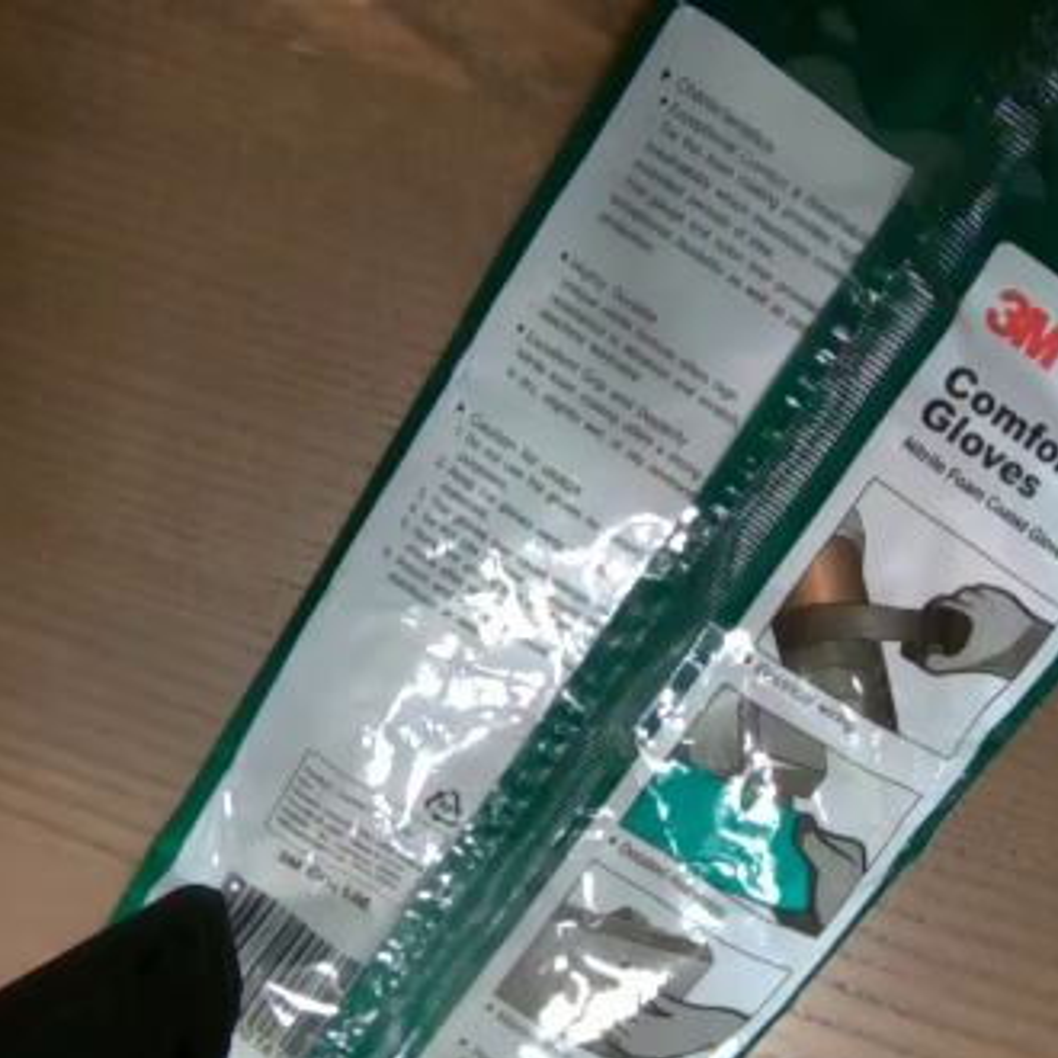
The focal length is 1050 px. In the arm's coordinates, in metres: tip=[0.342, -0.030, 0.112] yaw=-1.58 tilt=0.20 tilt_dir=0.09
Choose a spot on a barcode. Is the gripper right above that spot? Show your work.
Barcode: pixel (296, 973)
Going straight down, the gripper lands at: (672, 619)
Gap right in the image ≈ -0.079 m
Gap up in the image ≈ -0.084 m
Image right, in the arm's axes = (cos(yaw), sin(yaw)) = (cos(-1.58), sin(-1.58)) = (-0.009, -1.000)
Image up, in the arm's axes = (-sin(yaw), cos(yaw)) = (1.000, -0.009)
Move = gap right × image right + gap up × image up = -0.079 × (-0.009, -1.000) + (-0.084) × (1.000, -0.009) = (-0.083, 0.080) m
Target = tip + move = (0.342, -0.030) + (-0.083, 0.080) = (0.259, 0.050) m
Distance to move = √((-0.083)² + 0.080²) = 0.115 m
Lined up (within 0.02 m)? 0.115 ≥ 0.02, so no
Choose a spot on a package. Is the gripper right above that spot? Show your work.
Package: pixel (953, 261)
Going straight down, the gripper lands at: (672, 619)
Gap right in the image ≈ 0.047 m
Gap up in the image ≈ 0.065 m
Image right, in the arm's axes = (cos(yaw), sin(yaw)) = (cos(-1.58), sin(-1.58)) = (-0.009, -1.000)
Image up, in the arm's axes = (-sin(yaw), cos(yaw)) = (1.000, -0.009)
Move = gap right × image right + gap up × image up = 0.047 × (-0.009, -1.000) + 0.065 × (1.000, -0.009) = (0.065, -0.048) m
Target = tip + move = (0.342, -0.030) + (0.065, -0.048) = (0.407, -0.078) m
Distance to move = √(0.065² + (-0.048)²) = 0.081 m
Lined up (within 0.02 m)? 0.081 ≥ 0.02, so no
